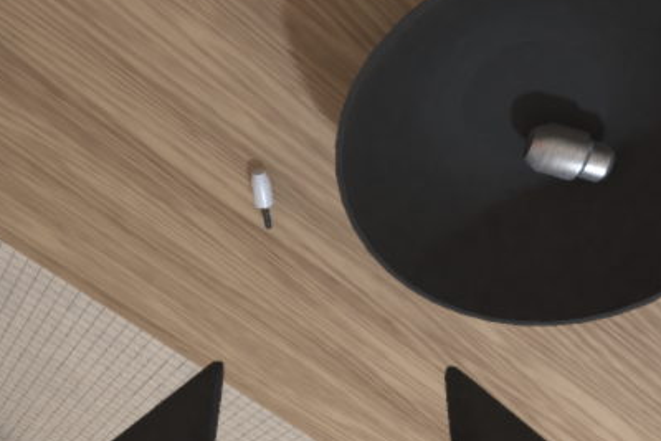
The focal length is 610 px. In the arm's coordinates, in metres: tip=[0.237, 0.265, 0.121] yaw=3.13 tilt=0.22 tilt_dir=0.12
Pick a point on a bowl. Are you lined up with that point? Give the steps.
Bowl: at (579, 71)
Where the gripper would land: (417, 80)
Error right in the picture ≈ 0.070 m
Error up in the picture ≈ 0.008 m
Picture right, in the arm's axes = (cos(yaw), sin(yaw)) = (cos(3.13), sin(3.13)) = (-1.000, 0.012)
Picture up, in the arm's axes = (-sin(yaw), cos(yaw)) = (-0.012, -1.000)
Move = error right × picture right + error up × picture up = 0.070 × (-1.000, 0.012) + 0.008 × (-0.012, -1.000) = (-0.070, -0.007) m
New position = tip + move = (0.237, 0.265) + (-0.070, -0.007) = (0.167, 0.258) m
Distance to move = √((-0.070)² + (-0.007)²) = 0.070 m
Lined up (within 0.02 m)? 0.070 ≥ 0.02, so no
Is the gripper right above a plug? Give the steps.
Plug: at (567, 152)
Where the gripper would land: (417, 80)
Error right in the picture ≈ 0.071 m
Error up in the picture ≈ -0.020 m
Picture right, in the arm's axes = (cos(yaw), sin(yaw)) = (cos(3.13), sin(3.13)) = (-1.000, 0.012)
Picture up, in the arm's axes = (-sin(yaw), cos(yaw)) = (-0.012, -1.000)
Move = error right × picture right + error up × picture up = 0.071 × (-1.000, 0.012) + (-0.020) × (-0.012, -1.000) = (-0.071, 0.021) m
New position = tip + move = (0.237, 0.265) + (-0.071, 0.021) = (0.166, 0.286) m
Distance to move = √((-0.071)² + 0.021²) = 0.074 m
Lined up (within 0.02 m)? 0.074 ≥ 0.02, so no
